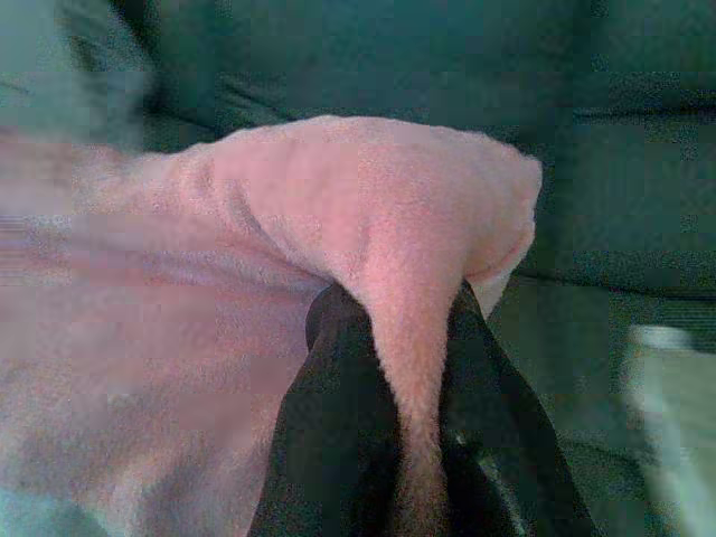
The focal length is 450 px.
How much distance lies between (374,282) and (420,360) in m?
0.01

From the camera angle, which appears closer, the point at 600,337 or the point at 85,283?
the point at 85,283

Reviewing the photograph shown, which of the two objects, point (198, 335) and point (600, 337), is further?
point (600, 337)

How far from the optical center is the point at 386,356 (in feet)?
0.20

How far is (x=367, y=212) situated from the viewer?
2.96 inches

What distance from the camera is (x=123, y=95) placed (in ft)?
2.06

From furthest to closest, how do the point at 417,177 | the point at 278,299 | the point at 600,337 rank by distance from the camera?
the point at 600,337, the point at 278,299, the point at 417,177

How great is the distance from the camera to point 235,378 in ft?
0.31

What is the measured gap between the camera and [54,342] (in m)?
0.10

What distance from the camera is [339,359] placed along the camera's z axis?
62 millimetres

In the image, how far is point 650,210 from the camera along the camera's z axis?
0.55 metres

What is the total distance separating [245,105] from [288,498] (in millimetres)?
645

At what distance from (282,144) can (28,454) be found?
0.08m

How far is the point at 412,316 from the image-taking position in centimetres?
6.3

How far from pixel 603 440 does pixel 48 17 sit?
2.494 ft

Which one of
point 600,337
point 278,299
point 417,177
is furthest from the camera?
point 600,337

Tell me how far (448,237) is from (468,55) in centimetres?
52.8

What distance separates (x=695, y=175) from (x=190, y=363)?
2.092ft

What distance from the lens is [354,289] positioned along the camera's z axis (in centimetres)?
6.9

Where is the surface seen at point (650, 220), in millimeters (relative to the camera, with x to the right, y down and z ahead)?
(366, -56, 551)

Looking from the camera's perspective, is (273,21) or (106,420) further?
(273,21)

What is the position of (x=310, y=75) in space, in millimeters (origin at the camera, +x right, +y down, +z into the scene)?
(-61, -243, 566)

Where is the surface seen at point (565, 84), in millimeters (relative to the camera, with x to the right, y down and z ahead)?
(260, -227, 552)
